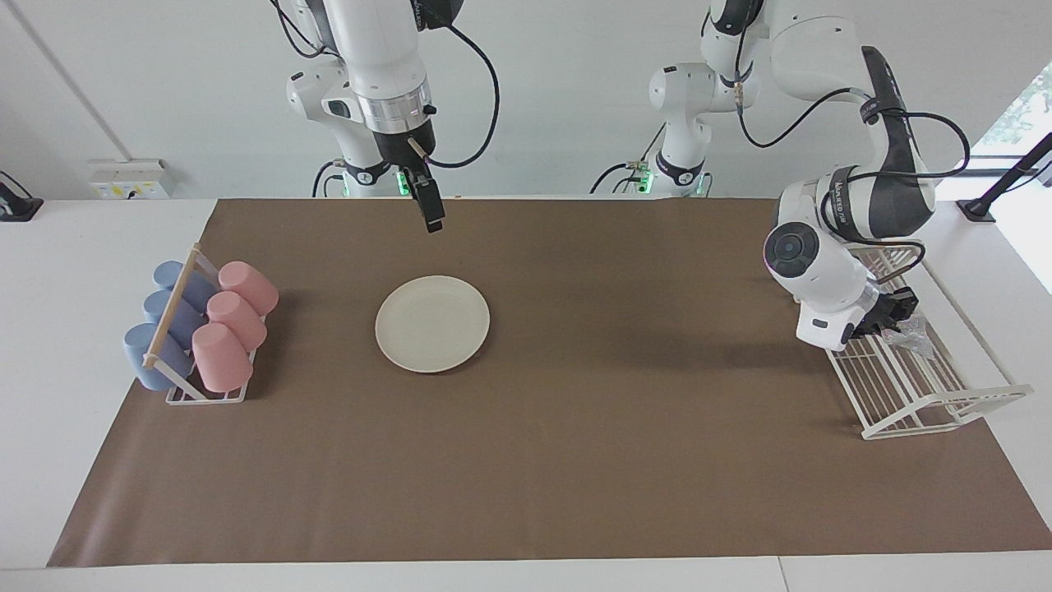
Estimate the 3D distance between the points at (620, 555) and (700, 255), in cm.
66.1
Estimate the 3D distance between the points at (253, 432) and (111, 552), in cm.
24.8
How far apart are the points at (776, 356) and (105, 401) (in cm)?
126.7
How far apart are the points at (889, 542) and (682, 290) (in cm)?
55.3
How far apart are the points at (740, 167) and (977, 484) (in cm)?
141.7
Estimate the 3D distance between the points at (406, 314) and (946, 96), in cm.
201.9
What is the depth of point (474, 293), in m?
1.056
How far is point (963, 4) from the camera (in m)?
1.523
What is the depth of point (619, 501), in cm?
84.0
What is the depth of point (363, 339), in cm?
100.9
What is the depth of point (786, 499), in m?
0.842
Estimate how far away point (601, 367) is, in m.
0.985
